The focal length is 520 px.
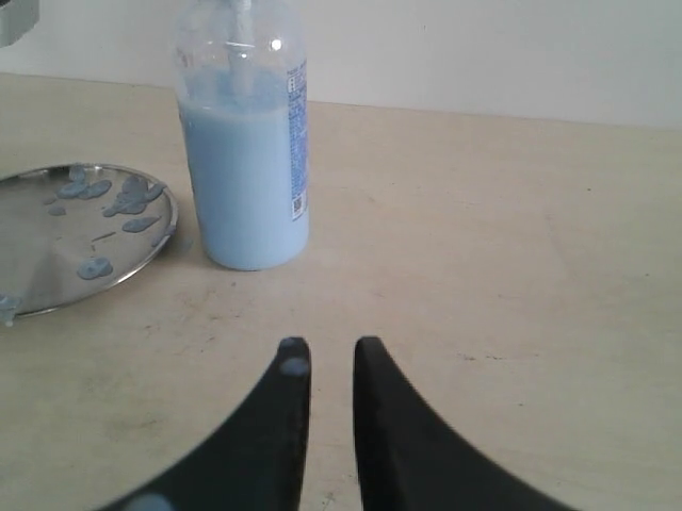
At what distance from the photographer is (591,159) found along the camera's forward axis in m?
0.57

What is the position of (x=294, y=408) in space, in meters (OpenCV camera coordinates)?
(-0.007, 0.029, 0.088)

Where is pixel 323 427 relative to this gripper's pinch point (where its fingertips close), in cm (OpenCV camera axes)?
(-0.8, 7.7, 17.6)

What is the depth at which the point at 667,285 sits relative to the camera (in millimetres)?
404

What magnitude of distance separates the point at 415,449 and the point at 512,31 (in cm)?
60.4

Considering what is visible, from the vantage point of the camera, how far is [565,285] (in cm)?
40.1

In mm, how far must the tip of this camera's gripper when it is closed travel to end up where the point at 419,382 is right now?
218

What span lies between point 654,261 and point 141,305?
0.40 meters

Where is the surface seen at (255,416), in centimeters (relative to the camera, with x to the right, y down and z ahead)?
(-1.3, 2.9, 8.3)

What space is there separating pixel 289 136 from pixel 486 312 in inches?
7.28

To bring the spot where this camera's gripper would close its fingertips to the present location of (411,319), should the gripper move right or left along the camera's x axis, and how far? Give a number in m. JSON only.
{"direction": "right", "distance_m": 0.051}

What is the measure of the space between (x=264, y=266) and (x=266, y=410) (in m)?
0.32

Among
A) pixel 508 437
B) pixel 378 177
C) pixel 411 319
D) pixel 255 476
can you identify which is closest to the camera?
pixel 255 476

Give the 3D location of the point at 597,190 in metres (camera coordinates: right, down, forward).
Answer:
(0.252, -0.043, 0.518)

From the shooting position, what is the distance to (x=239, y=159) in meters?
0.34

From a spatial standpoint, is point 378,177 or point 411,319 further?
point 378,177

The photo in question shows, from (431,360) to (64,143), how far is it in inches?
17.92

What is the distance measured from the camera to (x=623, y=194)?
0.51 metres

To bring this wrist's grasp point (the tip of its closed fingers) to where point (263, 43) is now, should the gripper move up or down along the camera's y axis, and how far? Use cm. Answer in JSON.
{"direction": "up", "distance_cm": 14.4}

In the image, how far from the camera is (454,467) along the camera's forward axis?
0.225ft

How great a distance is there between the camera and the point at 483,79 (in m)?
0.63

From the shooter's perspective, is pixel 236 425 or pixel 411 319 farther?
pixel 411 319

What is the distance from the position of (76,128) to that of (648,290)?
1.921 ft

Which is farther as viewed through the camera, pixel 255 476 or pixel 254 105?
pixel 254 105

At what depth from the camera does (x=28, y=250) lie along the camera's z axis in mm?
409

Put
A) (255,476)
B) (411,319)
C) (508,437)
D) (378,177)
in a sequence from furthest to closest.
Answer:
(378,177) > (411,319) > (508,437) > (255,476)

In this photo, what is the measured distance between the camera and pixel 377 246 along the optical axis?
0.43 m
